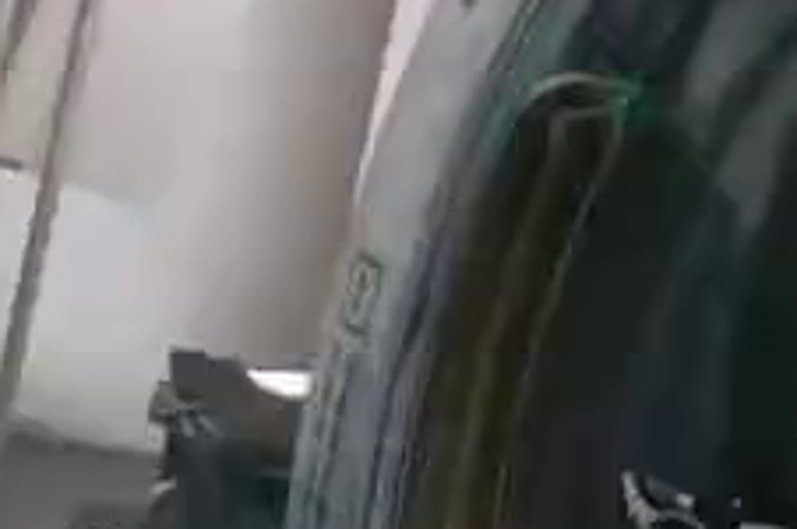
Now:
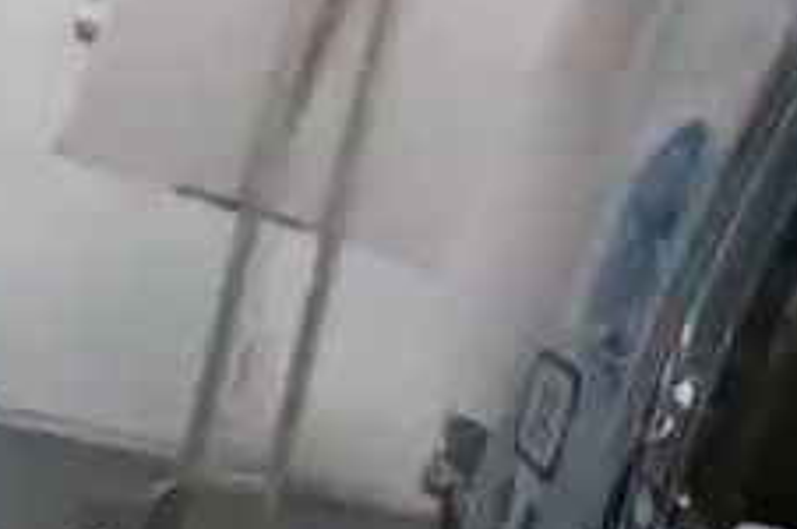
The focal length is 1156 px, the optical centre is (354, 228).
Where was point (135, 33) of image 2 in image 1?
out of view
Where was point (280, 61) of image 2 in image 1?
out of view
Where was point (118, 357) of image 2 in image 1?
out of view
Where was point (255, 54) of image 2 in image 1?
out of view
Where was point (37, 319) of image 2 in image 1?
out of view
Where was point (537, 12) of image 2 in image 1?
out of view
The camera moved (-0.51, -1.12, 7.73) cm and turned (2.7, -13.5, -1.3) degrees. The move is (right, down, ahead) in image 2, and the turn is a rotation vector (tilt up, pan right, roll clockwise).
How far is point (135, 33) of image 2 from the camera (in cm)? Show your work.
In image 1: out of view, so can't triangulate
Depth ≈ 130.6 cm
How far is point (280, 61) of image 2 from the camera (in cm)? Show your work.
In image 1: out of view, so can't triangulate
Depth ≈ 138.6 cm
